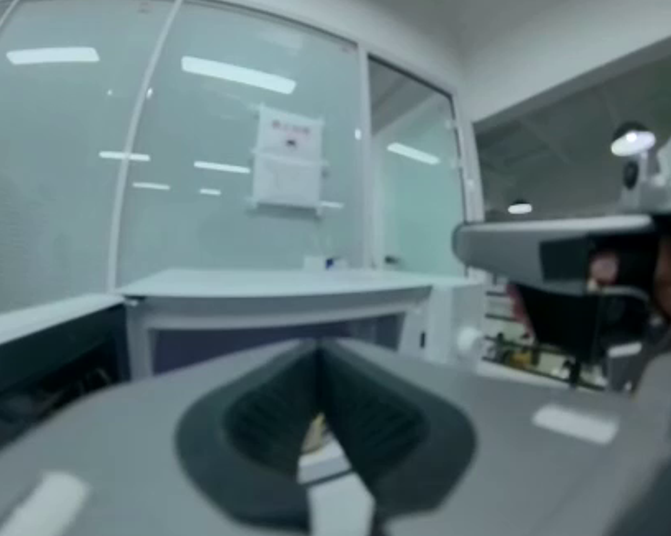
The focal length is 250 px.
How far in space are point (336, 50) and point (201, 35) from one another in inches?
30.20

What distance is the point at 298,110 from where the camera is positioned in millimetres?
1027

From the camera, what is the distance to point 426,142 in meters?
1.690

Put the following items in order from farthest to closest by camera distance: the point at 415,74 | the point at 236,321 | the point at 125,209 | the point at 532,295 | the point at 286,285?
the point at 415,74 > the point at 125,209 > the point at 286,285 > the point at 236,321 > the point at 532,295

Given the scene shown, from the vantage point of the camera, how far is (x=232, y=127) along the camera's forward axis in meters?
0.895

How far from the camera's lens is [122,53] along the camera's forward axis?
1.997ft

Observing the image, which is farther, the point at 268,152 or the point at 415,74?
the point at 415,74

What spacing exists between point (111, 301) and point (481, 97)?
243.5 cm

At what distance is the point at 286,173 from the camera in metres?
1.026

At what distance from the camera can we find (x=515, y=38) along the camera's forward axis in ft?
3.909

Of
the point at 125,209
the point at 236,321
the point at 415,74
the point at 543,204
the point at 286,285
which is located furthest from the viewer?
the point at 543,204

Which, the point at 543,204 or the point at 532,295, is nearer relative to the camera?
the point at 532,295

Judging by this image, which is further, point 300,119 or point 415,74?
point 415,74

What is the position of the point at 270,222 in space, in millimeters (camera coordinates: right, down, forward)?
(-275, -188, 1013)

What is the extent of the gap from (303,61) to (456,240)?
1393 mm

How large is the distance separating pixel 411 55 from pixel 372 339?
200.3 cm

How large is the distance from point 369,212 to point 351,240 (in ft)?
0.571

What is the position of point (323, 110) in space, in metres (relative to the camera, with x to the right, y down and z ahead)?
(-0.053, -0.790, 1.089)

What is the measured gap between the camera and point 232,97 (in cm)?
87.7

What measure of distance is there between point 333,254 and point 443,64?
6.103 ft

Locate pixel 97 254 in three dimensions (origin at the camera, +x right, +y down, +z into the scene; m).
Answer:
(-0.888, -0.012, 0.706)

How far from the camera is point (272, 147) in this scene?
38.67 inches

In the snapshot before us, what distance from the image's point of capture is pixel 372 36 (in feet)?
3.988
